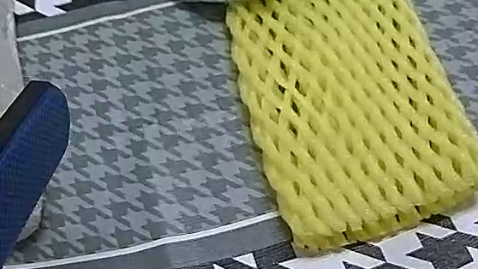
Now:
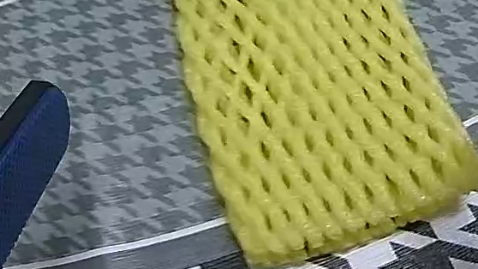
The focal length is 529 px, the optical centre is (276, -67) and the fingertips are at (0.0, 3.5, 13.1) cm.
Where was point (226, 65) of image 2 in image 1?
[277, 83]
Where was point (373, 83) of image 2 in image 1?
[402, 99]
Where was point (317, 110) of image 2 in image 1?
[355, 120]
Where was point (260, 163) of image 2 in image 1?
[308, 163]
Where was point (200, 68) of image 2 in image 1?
[255, 86]
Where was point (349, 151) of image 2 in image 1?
[383, 153]
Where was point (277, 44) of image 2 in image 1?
[320, 66]
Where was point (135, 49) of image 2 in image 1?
[193, 71]
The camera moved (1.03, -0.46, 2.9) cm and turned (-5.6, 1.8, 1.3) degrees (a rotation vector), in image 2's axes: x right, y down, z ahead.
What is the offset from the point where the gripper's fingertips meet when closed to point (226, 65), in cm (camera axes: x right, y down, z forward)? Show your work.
Same point in image 1: (277, 83)
Lens distortion: small
Corrected for the turn = (277, 83) rotated by (5.6, -1.8, -1.3) degrees = (263, 29)
Parallax in x = 263 - 226 = 37 px
Pixels from centre = 263 - 276 = -13 px
Depth = (focal length * move right - pixels from centre * move ahead) / parallax = (529 * 1.03 - (-13) * 2.9) / 37 = (544.87 - (-37.7)) / 37 = 582.57 / 37 = 15.7 cm
Right of the camera ≈ -1.5 cm
Down from the camera ≈ 4.1 cm
Offset = (right, down, depth) - fingertips = (-1.5, 4.1, 15.7) - (0.0, 3.5, 13.1) = (-1.5, 0.6, 2.6) cm
If I closed now, would that point be between the fingertips? no
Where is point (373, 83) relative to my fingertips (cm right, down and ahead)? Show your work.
Same point in image 1: (402, 99)
Lens distortion: too large to triangulate
Estimated depth ≈ 14.2 cm
Right of the camera ≈ 2.7 cm
Down from the camera ≈ 4.2 cm
Offset = (right, down, depth) - fingertips = (2.7, 4.2, 14.2) - (0.0, 3.5, 13.1) = (2.7, 0.7, 1.1) cm
If I closed now, would that point be between the fingertips? maybe
